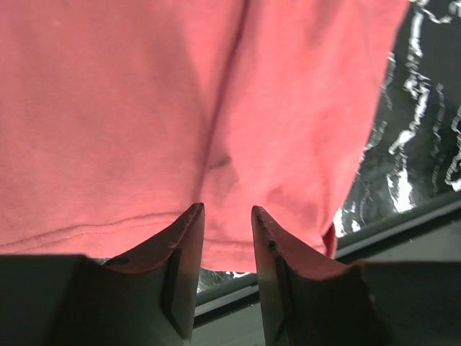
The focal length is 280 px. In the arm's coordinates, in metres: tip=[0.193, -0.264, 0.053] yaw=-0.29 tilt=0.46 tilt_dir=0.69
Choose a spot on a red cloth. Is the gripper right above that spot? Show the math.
Red cloth: at (145, 108)
Spot straight below the gripper: (217, 187)
Offset right in the image ≈ -0.037 m
Offset up in the image ≈ 0.046 m
Image right, in the arm's axes = (cos(yaw), sin(yaw)) = (cos(-0.29), sin(-0.29)) = (0.958, -0.286)
Image up, in the arm's axes = (-sin(yaw), cos(yaw)) = (0.286, 0.958)
Move = offset right × image right + offset up × image up = -0.037 × (0.958, -0.286) + 0.046 × (0.286, 0.958) = (-0.022, 0.055) m
Target = tip + move = (0.193, -0.264) + (-0.022, 0.055) = (0.171, -0.209) m
Length of the move = √((-0.022)² + 0.055²) = 0.059 m
Lined up (within 0.02 m)? 0.059 ≥ 0.02, so no
